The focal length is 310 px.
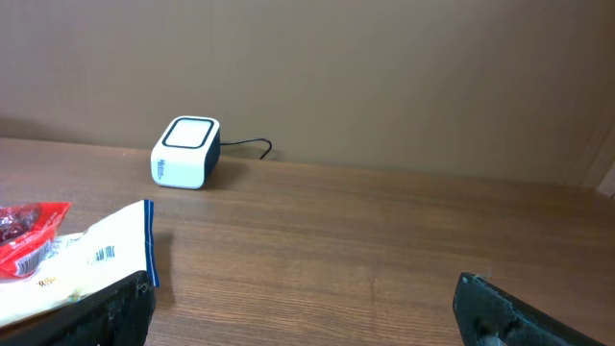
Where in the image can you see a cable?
[262,139]

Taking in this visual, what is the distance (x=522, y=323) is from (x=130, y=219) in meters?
0.382

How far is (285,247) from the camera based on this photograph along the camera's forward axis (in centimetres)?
39.4

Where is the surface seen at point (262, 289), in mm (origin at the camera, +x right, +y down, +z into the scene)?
(-44, 125, 330)

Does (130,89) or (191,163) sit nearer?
(191,163)

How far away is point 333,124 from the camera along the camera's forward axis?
1.982 ft

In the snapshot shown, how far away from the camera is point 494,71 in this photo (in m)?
0.537

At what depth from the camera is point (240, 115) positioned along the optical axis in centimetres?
61.4

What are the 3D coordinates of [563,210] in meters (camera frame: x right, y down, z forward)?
(0.438, 0.064, 0.522)

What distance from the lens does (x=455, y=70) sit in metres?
0.542

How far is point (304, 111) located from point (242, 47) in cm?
16.0

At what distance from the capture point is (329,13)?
522 millimetres

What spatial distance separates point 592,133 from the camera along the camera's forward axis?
0.564m

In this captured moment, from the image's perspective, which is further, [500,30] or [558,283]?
[500,30]

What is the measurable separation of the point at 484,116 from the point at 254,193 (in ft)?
1.446

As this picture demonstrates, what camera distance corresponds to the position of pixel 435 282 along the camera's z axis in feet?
1.163

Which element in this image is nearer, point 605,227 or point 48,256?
point 48,256
